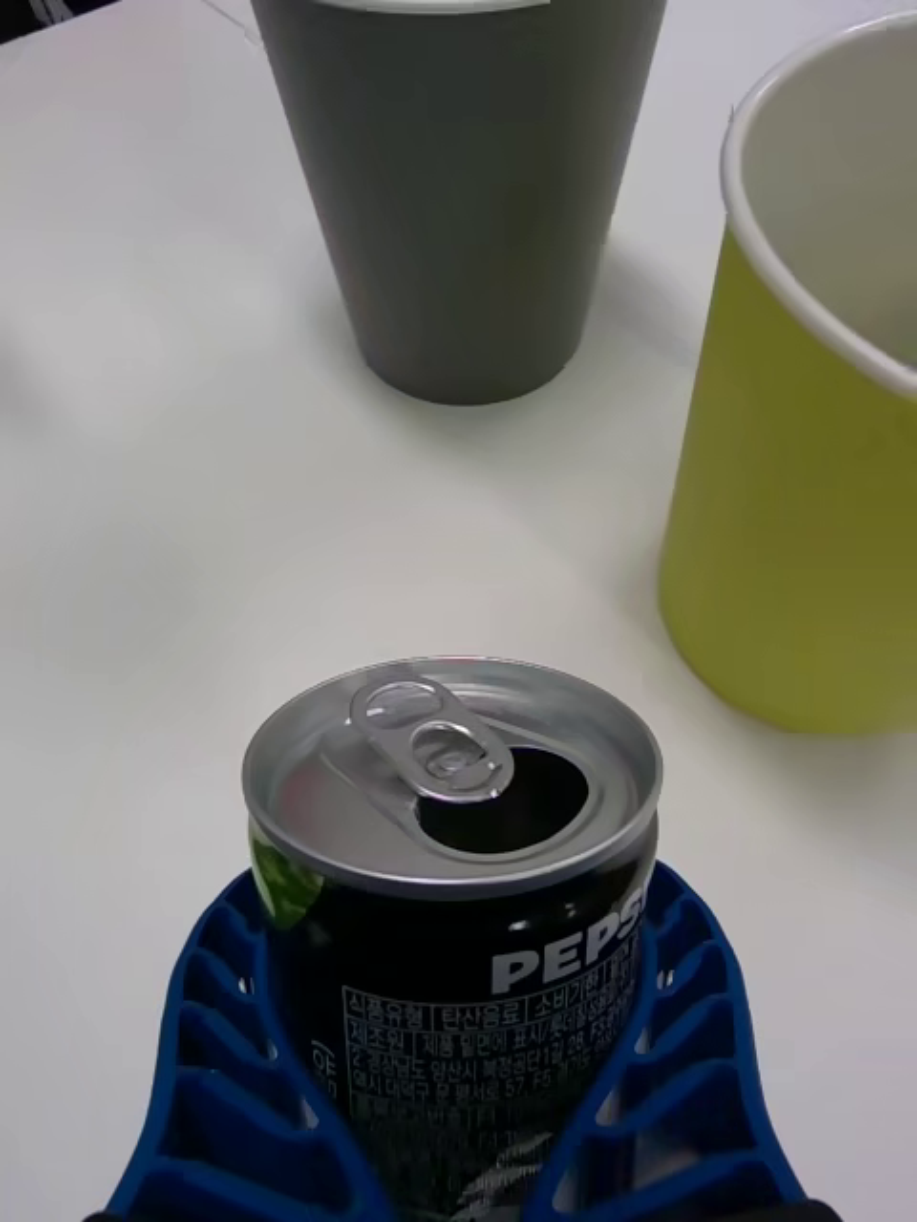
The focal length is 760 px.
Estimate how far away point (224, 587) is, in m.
0.411
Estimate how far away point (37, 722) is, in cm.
37.0
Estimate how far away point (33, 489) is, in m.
0.445
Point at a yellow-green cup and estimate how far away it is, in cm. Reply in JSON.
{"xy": [805, 518], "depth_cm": 23.6}
